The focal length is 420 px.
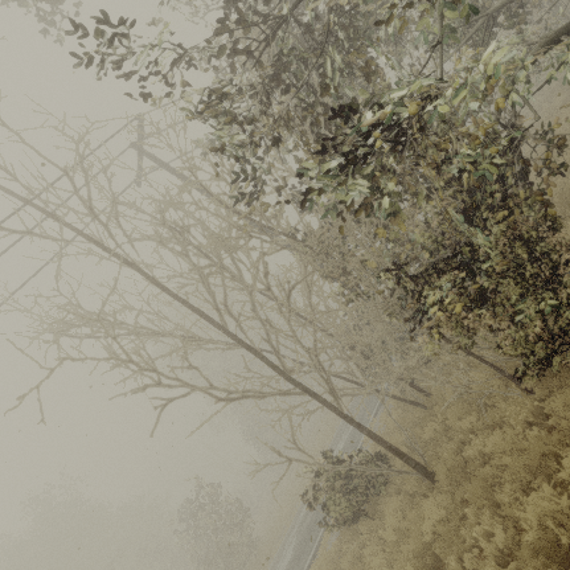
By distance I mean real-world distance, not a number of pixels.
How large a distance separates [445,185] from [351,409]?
58.7 ft

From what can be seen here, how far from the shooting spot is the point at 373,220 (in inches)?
318

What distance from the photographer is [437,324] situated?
220 inches

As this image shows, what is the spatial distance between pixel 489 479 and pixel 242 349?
100ft

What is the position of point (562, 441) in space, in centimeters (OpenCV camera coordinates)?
(361, 202, 520)

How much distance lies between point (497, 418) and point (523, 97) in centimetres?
554

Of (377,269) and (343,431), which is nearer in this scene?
(377,269)

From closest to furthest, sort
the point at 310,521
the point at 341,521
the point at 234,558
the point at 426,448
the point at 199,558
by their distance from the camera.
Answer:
the point at 426,448 → the point at 341,521 → the point at 310,521 → the point at 234,558 → the point at 199,558

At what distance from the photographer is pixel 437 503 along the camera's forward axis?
7.82 meters

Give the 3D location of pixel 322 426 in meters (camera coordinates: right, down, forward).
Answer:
(2.78, 10.10, 30.21)

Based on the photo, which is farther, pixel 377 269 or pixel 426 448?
pixel 426 448

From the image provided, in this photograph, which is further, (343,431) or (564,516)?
(343,431)

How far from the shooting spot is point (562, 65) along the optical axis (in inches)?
242

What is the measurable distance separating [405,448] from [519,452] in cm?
471

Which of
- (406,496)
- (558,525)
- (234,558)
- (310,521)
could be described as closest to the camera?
(558,525)

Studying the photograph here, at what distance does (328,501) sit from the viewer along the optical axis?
1024 centimetres

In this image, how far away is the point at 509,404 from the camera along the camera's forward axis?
7044 millimetres

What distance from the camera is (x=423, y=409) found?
1115 centimetres

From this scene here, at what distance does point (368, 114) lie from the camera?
363cm

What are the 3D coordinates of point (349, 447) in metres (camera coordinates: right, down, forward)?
(2.78, 6.79, 17.57)

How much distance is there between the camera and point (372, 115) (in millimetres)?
3965
